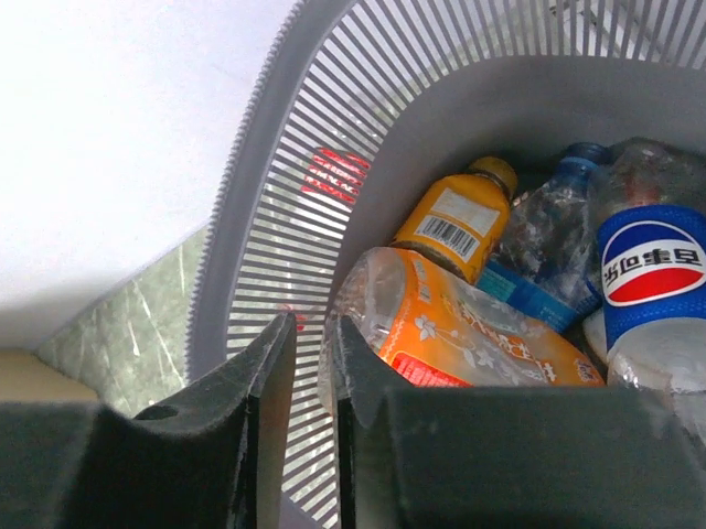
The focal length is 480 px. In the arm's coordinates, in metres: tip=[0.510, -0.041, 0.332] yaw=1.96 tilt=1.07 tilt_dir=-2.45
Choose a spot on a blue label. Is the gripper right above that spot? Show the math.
Blue label: pixel (665, 276)
Where the gripper would land: (405, 322)
Offset right in the image ≈ 0.106 m
Offset up in the image ≈ 0.021 m
Image right, in the arm's axes = (cos(yaw), sin(yaw)) = (cos(1.96), sin(1.96)) = (-0.379, 0.925)
Image up, in the arm's axes = (-sin(yaw), cos(yaw)) = (-0.925, -0.379)
Move = offset right × image right + offset up × image up = 0.106 × (-0.379, 0.925) + 0.021 × (-0.925, -0.379) = (-0.060, 0.090) m
Goal = tip + move = (0.510, -0.041) + (-0.060, 0.090) = (0.450, 0.049) m
Length of the move = √((-0.060)² + 0.090²) = 0.108 m
Lined up (within 0.02 m)? 0.108 ≥ 0.02, so no
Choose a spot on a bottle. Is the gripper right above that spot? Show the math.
Bottle: pixel (682, 355)
Where the gripper would land: (405, 322)
Offset right in the image ≈ 0.108 m
Offset up in the image ≈ -0.014 m
Image right, in the arm's axes = (cos(yaw), sin(yaw)) = (cos(1.96), sin(1.96)) = (-0.379, 0.925)
Image up, in the arm's axes = (-sin(yaw), cos(yaw)) = (-0.925, -0.379)
Move = offset right × image right + offset up × image up = 0.108 × (-0.379, 0.925) + (-0.014) × (-0.925, -0.379) = (-0.028, 0.105) m
Goal = tip + move = (0.510, -0.041) + (-0.028, 0.105) = (0.482, 0.064) m
Length of the move = √((-0.028)² + 0.105²) = 0.109 m
Lined up (within 0.02 m)? 0.109 ≥ 0.02, so no
